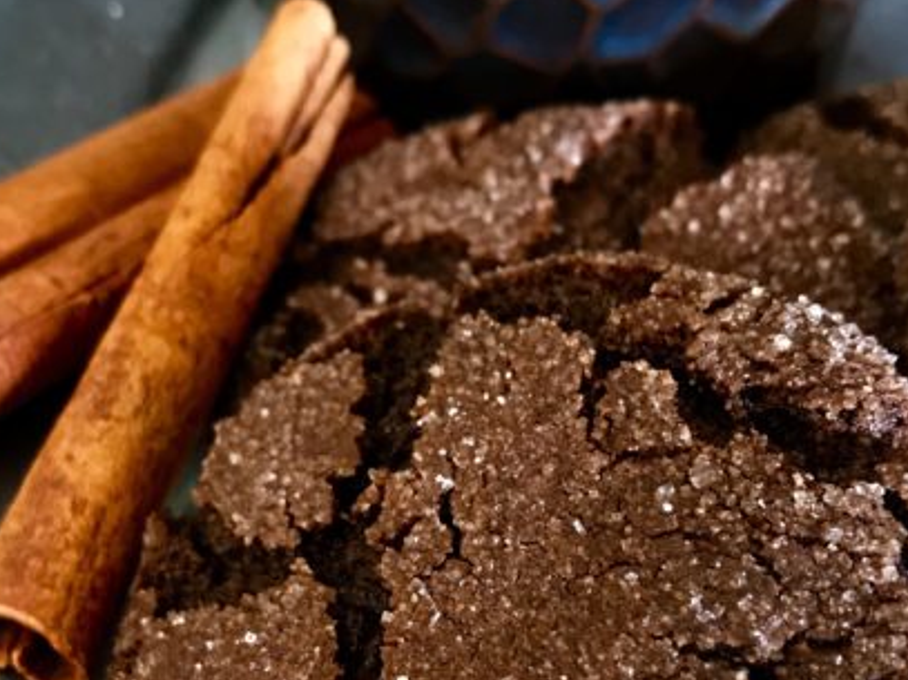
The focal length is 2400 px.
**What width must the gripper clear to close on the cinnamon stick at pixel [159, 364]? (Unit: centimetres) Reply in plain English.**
Something like 1.1 cm.

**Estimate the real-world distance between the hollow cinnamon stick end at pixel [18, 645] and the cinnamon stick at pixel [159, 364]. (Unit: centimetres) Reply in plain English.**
It comes to 3.0 cm.

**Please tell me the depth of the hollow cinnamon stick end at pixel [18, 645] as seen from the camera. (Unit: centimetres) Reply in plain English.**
It's about 21.9 cm away.

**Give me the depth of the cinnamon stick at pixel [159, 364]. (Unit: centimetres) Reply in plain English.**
I'd say 22.8 cm.

